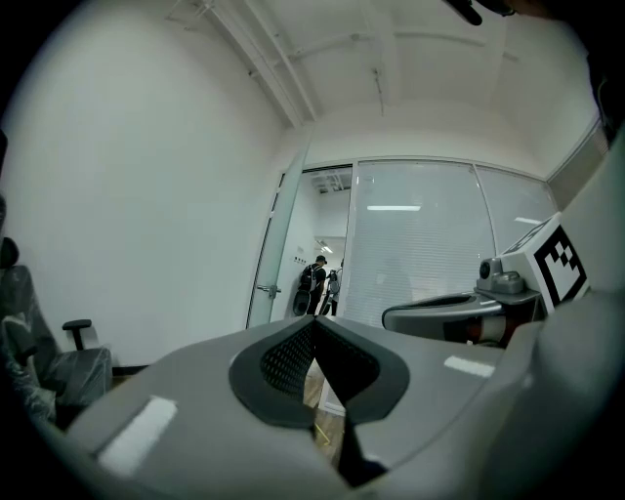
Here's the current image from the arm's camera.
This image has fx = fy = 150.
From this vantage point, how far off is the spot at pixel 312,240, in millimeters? about 1311 millimeters
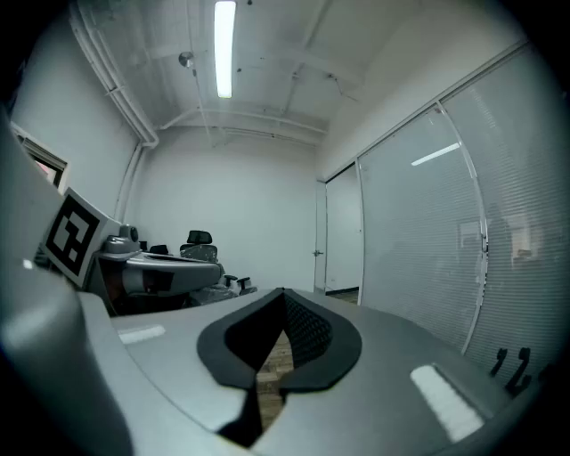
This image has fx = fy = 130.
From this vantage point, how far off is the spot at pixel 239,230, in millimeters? about 2217 millimeters
